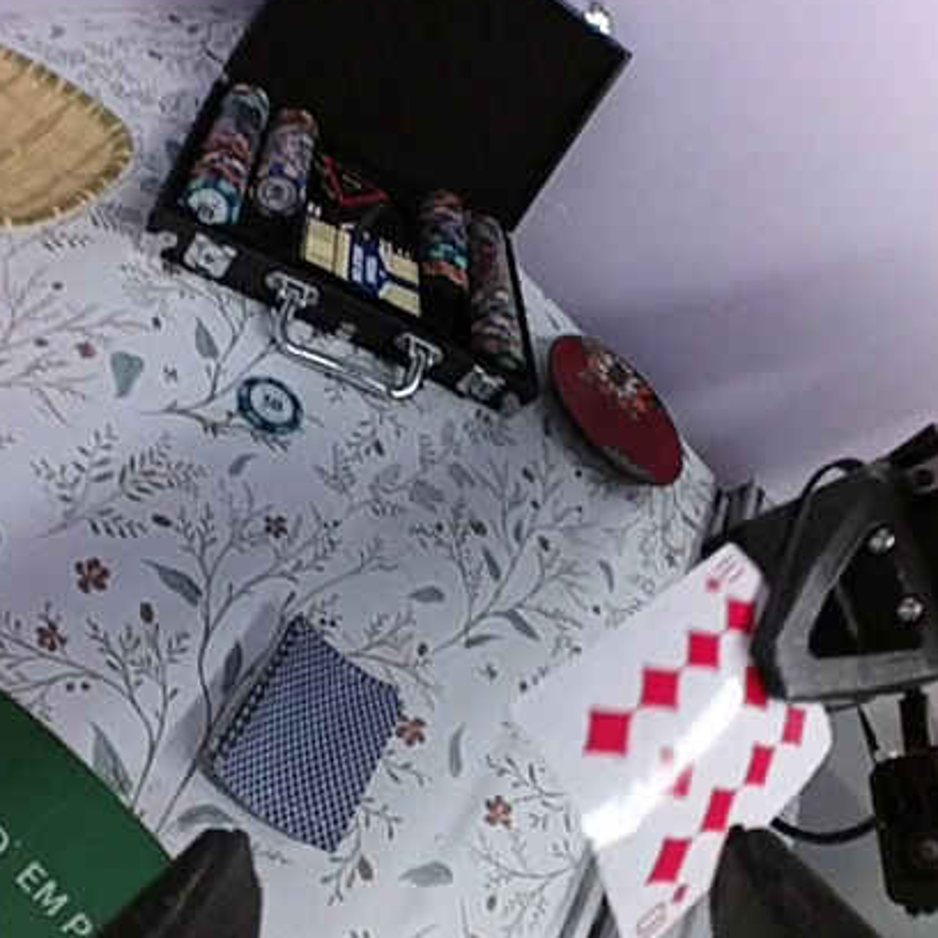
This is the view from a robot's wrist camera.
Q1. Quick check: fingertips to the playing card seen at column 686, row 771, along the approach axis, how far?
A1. 1.7in

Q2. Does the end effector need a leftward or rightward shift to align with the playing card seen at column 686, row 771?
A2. right

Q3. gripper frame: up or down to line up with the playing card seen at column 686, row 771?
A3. down

